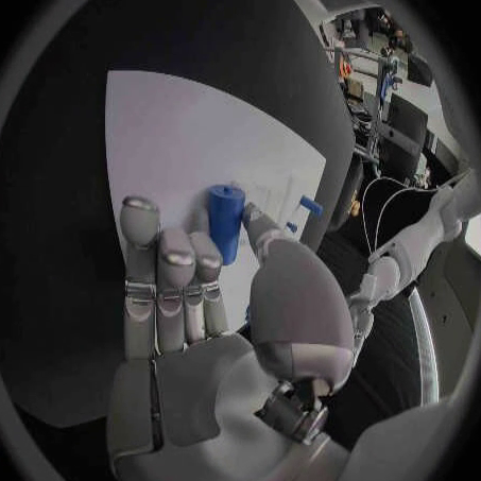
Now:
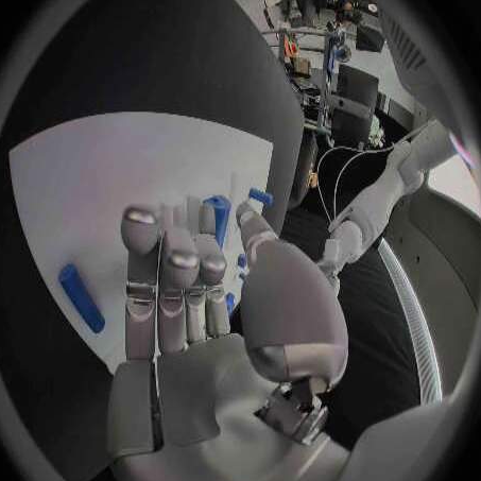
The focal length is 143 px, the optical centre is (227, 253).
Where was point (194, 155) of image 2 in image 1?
[262, 146]
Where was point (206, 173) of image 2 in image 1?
[268, 167]
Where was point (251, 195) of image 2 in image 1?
[301, 203]
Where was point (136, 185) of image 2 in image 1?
[210, 154]
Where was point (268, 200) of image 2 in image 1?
[318, 210]
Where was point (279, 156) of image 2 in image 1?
[329, 172]
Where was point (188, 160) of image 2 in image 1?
[256, 149]
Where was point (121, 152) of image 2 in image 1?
[203, 120]
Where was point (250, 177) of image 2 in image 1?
[303, 184]
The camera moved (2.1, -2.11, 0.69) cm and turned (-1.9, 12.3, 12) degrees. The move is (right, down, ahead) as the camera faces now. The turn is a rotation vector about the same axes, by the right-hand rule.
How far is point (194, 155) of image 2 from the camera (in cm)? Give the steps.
Match in image 1: (262, 146)
Lens distortion: too large to triangulate
Estimated depth ≈ 13.2 cm
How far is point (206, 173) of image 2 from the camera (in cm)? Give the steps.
Match in image 1: (268, 167)
Lens distortion: too large to triangulate
Estimated depth ≈ 15.4 cm
